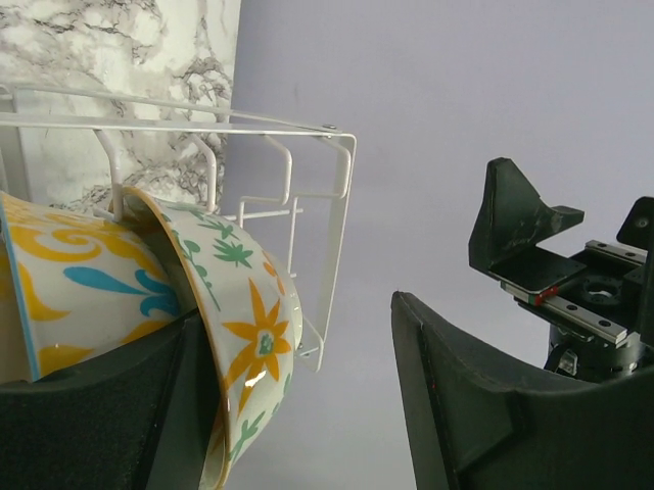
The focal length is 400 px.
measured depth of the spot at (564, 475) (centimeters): 4.8
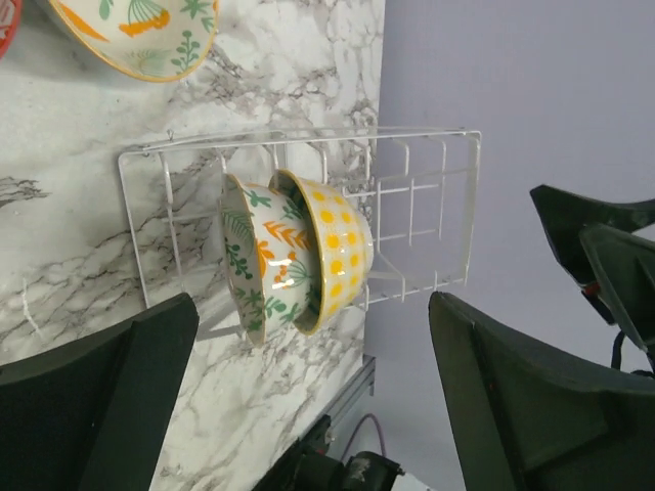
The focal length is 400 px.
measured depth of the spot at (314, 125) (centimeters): 50.8
